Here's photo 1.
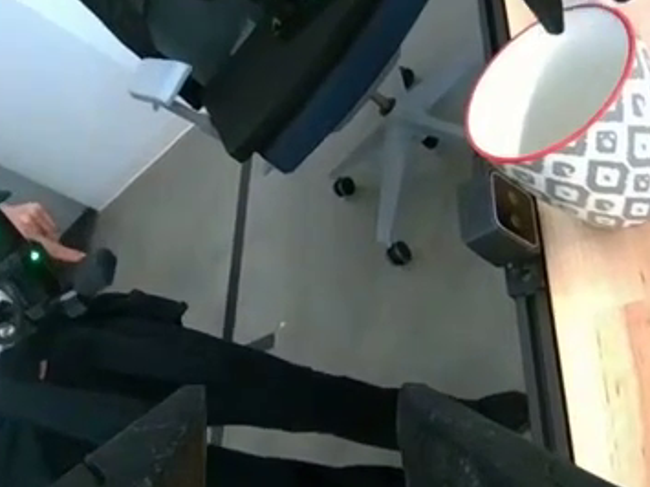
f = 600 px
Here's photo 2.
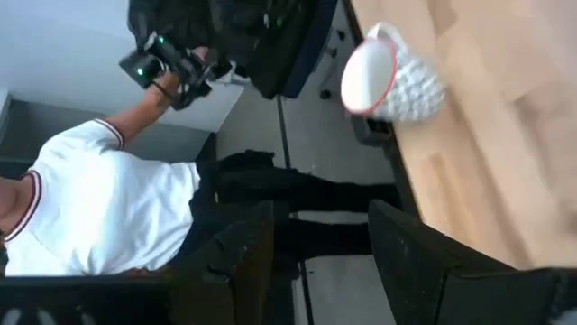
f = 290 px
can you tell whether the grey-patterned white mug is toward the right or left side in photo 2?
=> right
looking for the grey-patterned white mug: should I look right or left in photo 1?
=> right
